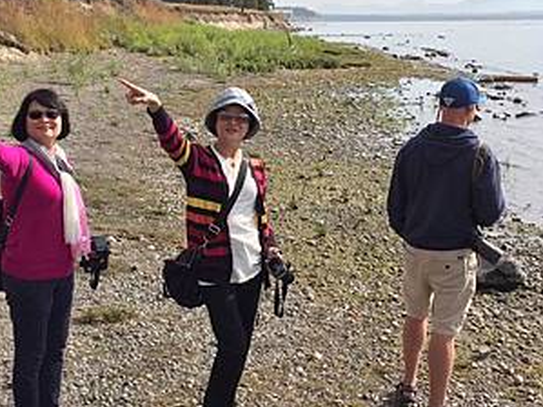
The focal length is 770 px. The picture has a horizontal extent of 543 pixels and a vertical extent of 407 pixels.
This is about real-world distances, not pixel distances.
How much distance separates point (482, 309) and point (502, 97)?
86.0ft

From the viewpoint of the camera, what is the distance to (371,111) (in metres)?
23.9

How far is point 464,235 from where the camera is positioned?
5.04 meters

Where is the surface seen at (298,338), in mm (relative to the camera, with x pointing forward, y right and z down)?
(7016, 242, 1213)

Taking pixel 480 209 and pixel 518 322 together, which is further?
pixel 518 322

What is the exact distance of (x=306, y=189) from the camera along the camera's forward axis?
13.2m

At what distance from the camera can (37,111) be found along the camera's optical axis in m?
4.26

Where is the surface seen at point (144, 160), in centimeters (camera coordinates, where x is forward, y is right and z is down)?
(1406, -232, -78)

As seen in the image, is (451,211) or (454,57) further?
(454,57)

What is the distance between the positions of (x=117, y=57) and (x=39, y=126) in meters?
29.0

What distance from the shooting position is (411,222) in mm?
5168

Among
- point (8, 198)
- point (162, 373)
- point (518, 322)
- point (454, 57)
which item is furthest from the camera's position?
point (454, 57)

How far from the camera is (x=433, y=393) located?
5.49 meters

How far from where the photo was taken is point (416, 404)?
5.85 metres

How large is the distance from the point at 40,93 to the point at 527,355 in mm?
4921

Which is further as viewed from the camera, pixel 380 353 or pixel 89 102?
pixel 89 102

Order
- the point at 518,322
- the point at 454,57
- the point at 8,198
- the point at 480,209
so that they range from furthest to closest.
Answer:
the point at 454,57, the point at 518,322, the point at 480,209, the point at 8,198

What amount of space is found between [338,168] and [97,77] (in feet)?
38.9

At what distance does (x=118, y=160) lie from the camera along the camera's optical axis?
13870 millimetres

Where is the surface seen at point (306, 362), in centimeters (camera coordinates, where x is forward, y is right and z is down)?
(655, 29, 133)

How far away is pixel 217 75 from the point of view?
29706 mm

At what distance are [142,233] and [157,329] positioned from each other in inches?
117

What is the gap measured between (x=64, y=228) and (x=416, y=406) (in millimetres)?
3033
